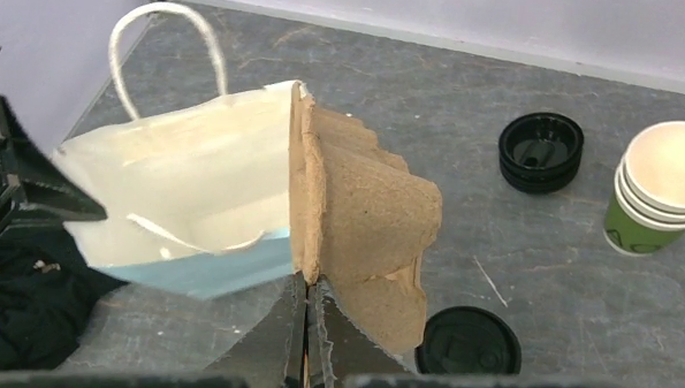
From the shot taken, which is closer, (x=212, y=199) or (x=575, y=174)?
(x=212, y=199)

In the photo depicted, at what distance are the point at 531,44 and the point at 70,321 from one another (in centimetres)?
72.7

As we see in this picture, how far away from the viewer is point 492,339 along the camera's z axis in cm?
43.2

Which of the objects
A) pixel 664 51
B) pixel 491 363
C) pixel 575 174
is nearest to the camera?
pixel 491 363

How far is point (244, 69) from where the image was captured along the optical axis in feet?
2.72

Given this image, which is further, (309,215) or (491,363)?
(491,363)

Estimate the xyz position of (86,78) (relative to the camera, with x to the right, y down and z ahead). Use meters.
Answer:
(-0.482, -0.217, 0.923)

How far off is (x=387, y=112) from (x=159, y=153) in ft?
1.25

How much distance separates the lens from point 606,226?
0.56 meters

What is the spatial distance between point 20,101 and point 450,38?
2.373 ft

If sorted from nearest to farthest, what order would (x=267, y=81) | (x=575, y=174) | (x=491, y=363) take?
1. (x=491, y=363)
2. (x=575, y=174)
3. (x=267, y=81)

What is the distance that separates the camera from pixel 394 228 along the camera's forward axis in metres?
0.15

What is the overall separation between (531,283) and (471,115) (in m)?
0.24

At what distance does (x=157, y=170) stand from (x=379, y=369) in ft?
1.28

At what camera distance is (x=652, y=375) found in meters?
0.50

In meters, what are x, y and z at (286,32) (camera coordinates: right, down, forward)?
(-0.096, -0.269, 0.848)

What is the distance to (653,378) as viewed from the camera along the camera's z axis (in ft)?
1.64

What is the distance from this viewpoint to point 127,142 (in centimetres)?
41.8

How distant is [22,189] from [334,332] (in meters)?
0.33

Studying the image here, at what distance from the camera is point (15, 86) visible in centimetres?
82.3

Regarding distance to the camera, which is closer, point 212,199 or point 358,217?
point 358,217

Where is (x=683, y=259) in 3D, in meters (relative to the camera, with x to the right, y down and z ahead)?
(0.364, 0.071, 0.547)

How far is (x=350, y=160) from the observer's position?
0.497ft
